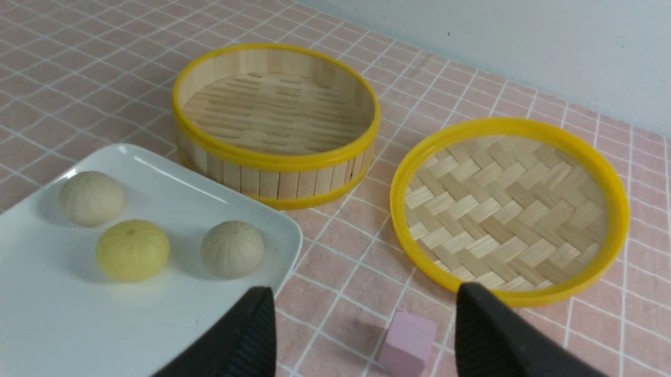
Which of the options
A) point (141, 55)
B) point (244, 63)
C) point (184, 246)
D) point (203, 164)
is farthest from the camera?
point (141, 55)

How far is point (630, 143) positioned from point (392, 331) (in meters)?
0.510

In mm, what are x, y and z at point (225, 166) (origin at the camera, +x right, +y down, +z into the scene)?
(-115, -30, 457)

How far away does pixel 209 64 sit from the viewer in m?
0.561

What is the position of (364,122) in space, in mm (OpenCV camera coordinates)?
(22, -87, 553)

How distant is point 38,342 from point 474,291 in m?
0.359

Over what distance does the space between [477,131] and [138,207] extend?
1.217ft

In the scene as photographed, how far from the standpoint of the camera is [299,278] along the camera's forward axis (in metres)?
0.428

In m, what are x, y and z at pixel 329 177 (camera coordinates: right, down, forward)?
(-0.016, -0.020, 0.478)

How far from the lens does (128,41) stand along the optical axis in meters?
0.688

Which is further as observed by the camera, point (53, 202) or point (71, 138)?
point (71, 138)

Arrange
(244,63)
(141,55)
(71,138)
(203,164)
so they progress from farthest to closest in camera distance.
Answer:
(141,55), (244,63), (71,138), (203,164)

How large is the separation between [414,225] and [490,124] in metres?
0.156

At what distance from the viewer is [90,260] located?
1.331 feet

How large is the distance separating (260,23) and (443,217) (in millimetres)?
485

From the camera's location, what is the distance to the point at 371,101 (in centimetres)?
55.0

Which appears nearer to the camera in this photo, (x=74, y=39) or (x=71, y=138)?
(x=71, y=138)

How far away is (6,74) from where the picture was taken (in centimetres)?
58.9

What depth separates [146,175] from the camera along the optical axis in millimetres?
480

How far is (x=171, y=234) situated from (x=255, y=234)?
8.7 cm

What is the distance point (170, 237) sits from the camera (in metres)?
0.435

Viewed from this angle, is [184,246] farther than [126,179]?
No

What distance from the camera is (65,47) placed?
65.4cm
